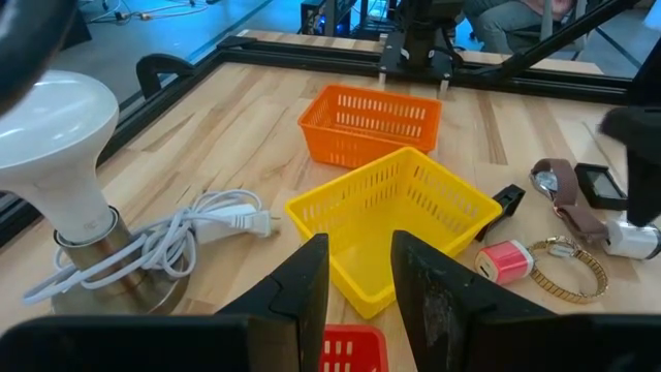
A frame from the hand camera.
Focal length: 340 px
Is it true that the white bulb-shaped lamp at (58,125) is anywhere but the right half of the image?
yes
To keep the white bulb-shaped lamp in the shot while discarding one half, left or right, which half goes?
right
